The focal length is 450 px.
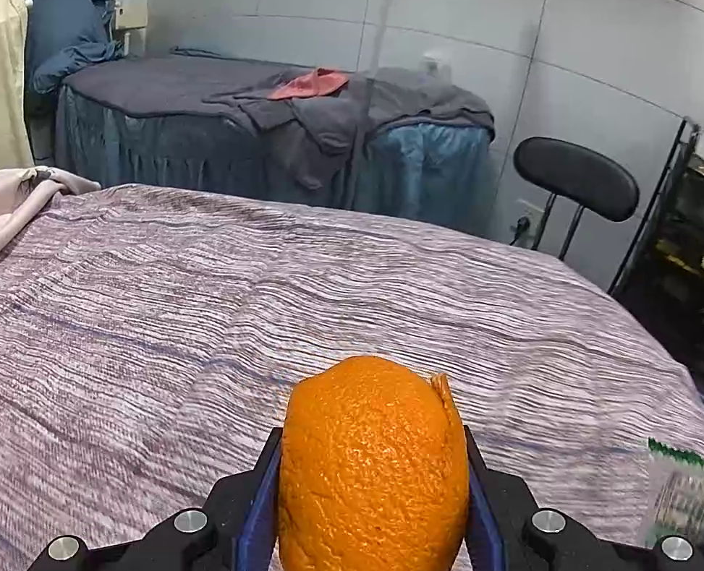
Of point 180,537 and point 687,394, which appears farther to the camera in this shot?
point 687,394

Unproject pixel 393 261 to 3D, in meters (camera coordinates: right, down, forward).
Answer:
(0.032, -0.019, 0.348)

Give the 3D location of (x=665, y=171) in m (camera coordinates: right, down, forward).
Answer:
(0.773, -0.306, 0.885)

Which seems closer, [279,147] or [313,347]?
[313,347]

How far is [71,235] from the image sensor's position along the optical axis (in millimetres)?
406

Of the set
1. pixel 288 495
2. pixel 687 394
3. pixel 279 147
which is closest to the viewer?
pixel 288 495

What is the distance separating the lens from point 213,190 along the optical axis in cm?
90.0

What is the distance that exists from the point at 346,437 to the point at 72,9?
249.9cm

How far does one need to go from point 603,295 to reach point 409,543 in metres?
0.345

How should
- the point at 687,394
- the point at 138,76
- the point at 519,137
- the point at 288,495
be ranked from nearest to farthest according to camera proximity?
1. the point at 288,495
2. the point at 687,394
3. the point at 519,137
4. the point at 138,76

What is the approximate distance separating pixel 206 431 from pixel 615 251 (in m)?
1.162

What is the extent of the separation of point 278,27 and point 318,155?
1.205m

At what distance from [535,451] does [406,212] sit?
2.093 ft

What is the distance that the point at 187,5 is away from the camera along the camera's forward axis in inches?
74.89

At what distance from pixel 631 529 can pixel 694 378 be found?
2.011 feet

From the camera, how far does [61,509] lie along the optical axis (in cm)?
16.8

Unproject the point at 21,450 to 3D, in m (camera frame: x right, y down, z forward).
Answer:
(-0.196, 0.090, 0.194)

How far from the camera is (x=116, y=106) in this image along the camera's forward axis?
112.3cm

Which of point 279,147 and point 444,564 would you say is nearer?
point 444,564

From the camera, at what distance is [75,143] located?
4.504 ft

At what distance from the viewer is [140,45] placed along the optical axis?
2.218 m

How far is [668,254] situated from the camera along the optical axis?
0.577 m

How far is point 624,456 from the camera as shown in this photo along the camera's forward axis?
0.693 feet
